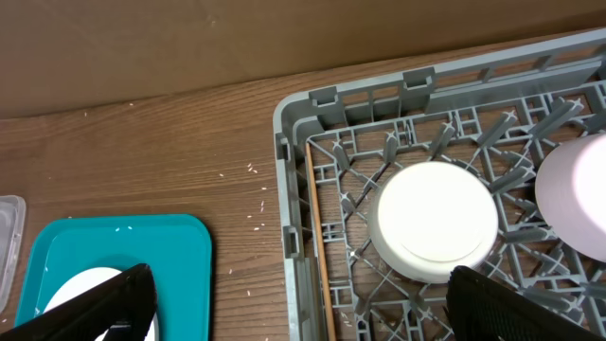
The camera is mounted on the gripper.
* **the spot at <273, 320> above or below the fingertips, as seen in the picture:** below
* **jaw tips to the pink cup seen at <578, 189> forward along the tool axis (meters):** 0.147
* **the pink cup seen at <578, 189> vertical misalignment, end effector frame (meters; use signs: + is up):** -0.047
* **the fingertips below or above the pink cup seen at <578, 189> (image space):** below
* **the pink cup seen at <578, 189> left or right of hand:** right
